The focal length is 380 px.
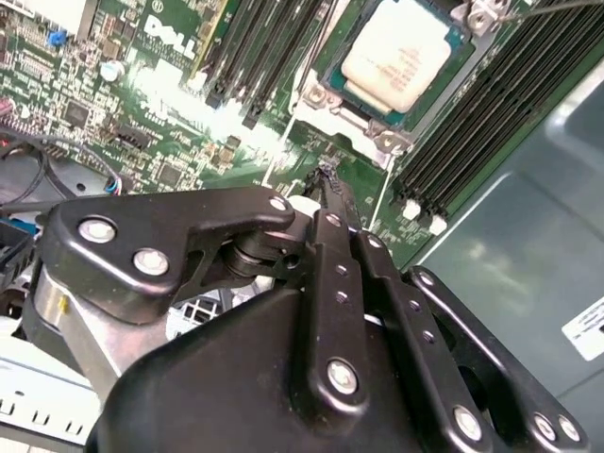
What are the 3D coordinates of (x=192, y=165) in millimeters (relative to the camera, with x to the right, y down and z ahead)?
(-65, -34, 222)

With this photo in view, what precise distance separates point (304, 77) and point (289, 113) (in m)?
0.021

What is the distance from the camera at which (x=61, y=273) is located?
69 millimetres

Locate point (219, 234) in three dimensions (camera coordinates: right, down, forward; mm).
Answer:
(-21, 3, 97)

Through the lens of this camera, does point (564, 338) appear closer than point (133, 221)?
No

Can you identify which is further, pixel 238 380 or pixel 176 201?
pixel 176 201

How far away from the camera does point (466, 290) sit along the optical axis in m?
0.202

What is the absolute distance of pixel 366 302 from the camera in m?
0.110

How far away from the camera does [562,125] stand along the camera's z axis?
0.198 metres

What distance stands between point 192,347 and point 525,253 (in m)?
0.172

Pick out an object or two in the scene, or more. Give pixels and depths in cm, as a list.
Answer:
- seated cpu (397, 57): 18.3 cm

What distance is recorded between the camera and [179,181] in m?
0.228

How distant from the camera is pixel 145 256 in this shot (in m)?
0.073

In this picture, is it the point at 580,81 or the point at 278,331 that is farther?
the point at 580,81

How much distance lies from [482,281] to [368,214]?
0.077 m

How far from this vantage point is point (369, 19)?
0.175m

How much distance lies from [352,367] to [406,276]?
67 millimetres

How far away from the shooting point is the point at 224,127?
0.210m
